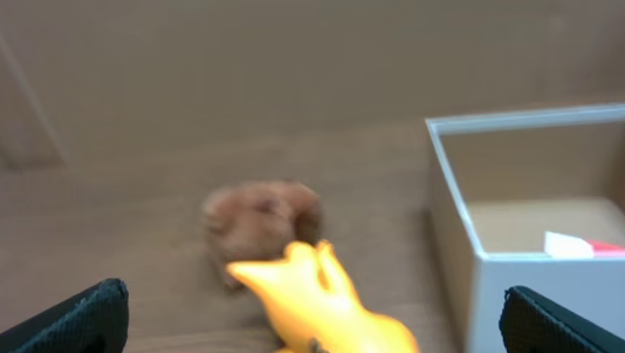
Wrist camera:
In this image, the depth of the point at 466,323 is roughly 9.9 in.
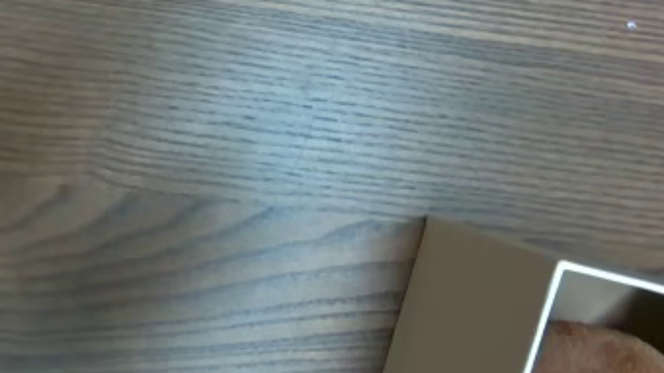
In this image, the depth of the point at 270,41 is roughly 11.4 in.
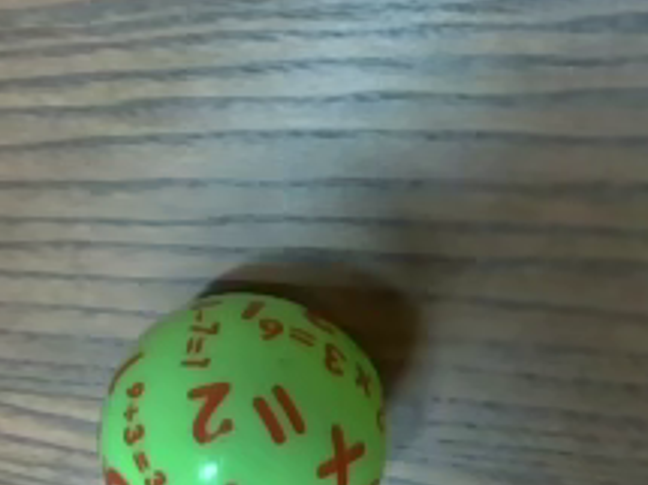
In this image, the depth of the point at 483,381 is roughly 9.7 in.
